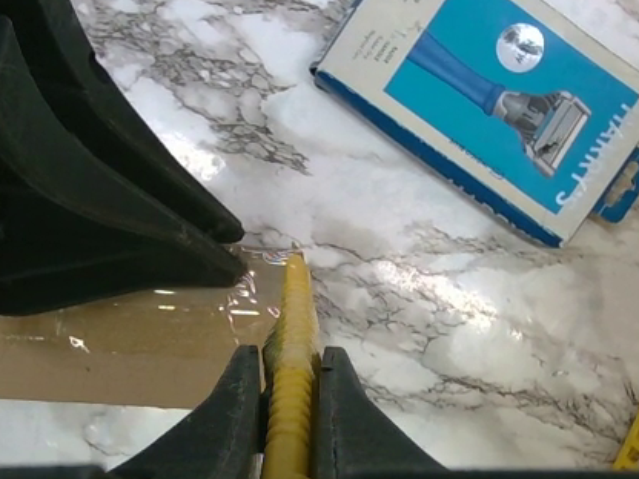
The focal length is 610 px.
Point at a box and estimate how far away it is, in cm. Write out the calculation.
Pixel: (449, 56)
Edge pixels: (441, 173), (558, 14)
Apparent size = sqrt((558 - 441)^2 + (173 - 14)^2) = 197 px
True size: about 12.0 cm
Distance = focal length * true size / apparent size = 610 * 12.0 / 197 = 37.2 cm
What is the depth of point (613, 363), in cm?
40.9
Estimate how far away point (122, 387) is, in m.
0.217
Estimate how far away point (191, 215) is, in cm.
20.5
